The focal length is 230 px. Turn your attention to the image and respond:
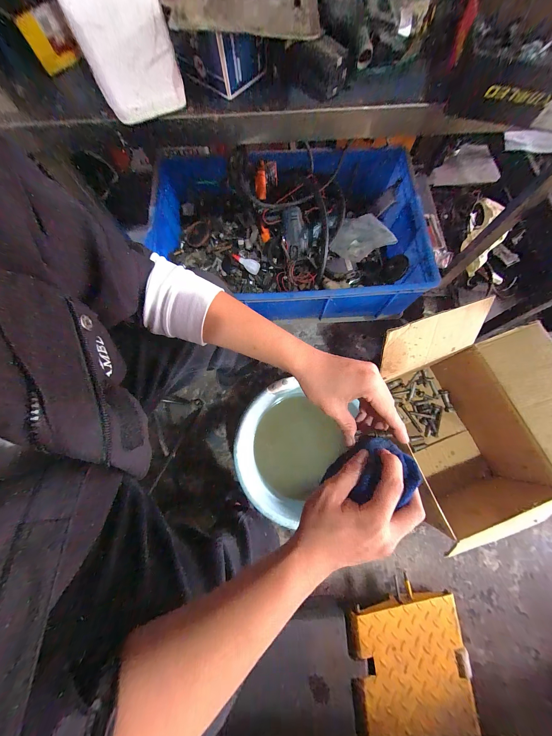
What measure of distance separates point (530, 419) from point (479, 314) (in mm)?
308

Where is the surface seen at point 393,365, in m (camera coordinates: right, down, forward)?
(0.311, -0.007, 0.614)

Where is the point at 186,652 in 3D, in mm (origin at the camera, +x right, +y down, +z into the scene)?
(-79, 252, 206)

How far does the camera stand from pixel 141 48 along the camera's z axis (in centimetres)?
27.2

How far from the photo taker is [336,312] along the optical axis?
2.137 feet

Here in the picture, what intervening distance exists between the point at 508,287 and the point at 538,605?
98.3 cm

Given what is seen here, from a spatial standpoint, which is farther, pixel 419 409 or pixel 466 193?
pixel 466 193

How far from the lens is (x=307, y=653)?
57.7 cm

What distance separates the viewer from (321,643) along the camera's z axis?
58.0 centimetres

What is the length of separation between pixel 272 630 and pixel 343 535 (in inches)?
4.21

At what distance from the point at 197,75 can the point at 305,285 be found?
1.305 feet

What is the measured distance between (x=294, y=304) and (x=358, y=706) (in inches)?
36.46

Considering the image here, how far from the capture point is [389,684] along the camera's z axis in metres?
0.562

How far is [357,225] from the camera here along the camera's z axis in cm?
61.7

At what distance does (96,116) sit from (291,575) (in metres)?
0.645

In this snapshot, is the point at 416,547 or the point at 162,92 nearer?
the point at 162,92

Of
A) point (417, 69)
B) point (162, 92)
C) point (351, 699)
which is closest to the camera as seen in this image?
point (162, 92)

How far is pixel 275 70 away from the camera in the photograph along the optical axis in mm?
342

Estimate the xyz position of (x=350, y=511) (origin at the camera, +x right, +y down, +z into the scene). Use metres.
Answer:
(0.072, 0.138, 0.224)

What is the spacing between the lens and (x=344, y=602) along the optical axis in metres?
0.627

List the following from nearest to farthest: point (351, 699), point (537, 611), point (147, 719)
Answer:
point (147, 719)
point (351, 699)
point (537, 611)

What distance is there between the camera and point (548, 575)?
695 millimetres

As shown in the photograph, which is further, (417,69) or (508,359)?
(508,359)
